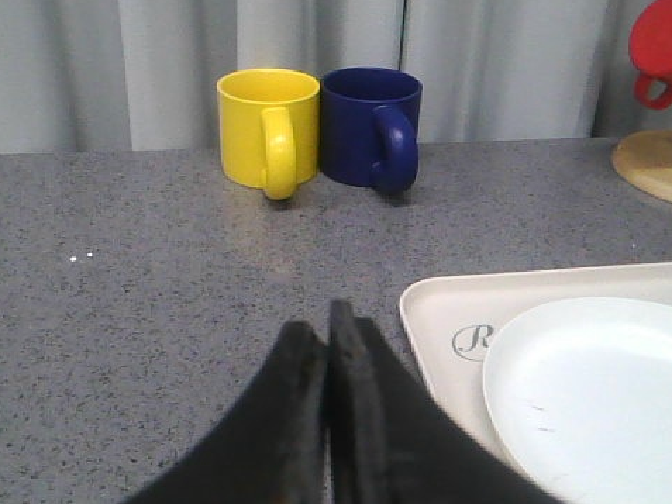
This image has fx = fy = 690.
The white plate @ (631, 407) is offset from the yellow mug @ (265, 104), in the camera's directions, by 0.22m to the right, 0.19m down and 0.18m back.
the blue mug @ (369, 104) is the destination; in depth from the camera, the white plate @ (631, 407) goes farther
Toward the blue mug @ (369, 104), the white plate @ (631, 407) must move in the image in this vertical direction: up.
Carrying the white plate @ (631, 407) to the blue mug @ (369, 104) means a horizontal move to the left in the frame.
